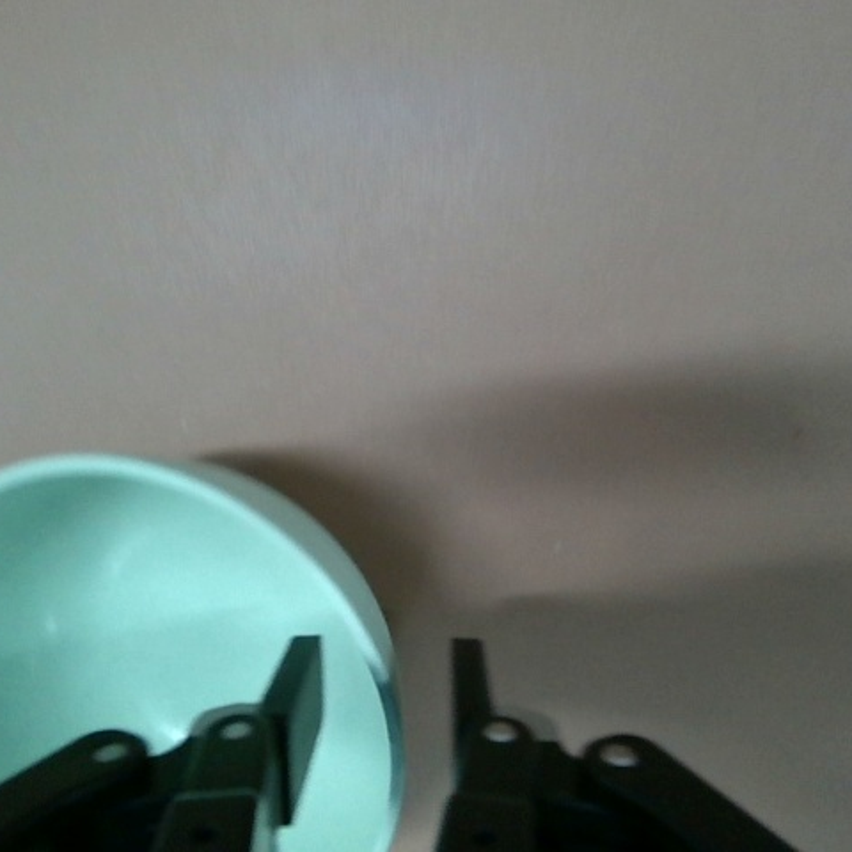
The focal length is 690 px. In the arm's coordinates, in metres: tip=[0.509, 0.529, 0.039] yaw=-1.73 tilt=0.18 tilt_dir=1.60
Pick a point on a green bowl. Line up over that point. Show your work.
Green bowl: pixel (77, 595)
Where the gripper would land: (388, 678)
Gap right in the image ≈ -0.105 m
Gap up in the image ≈ 0.003 m
Image right, in the arm's axes = (cos(yaw), sin(yaw)) = (cos(-1.73), sin(-1.73)) = (-0.159, -0.987)
Image up, in the arm's axes = (-sin(yaw), cos(yaw)) = (0.987, -0.159)
Move = gap right × image right + gap up × image up = -0.105 × (-0.159, -0.987) + 0.003 × (0.987, -0.159) = (0.020, 0.103) m
New position = tip + move = (0.509, 0.529) + (0.020, 0.103) = (0.529, 0.632) m
Length of the move = √(0.020² + 0.103²) = 0.105 m
Lined up already (within 0.02 m)? 0.105 ≥ 0.02, so no
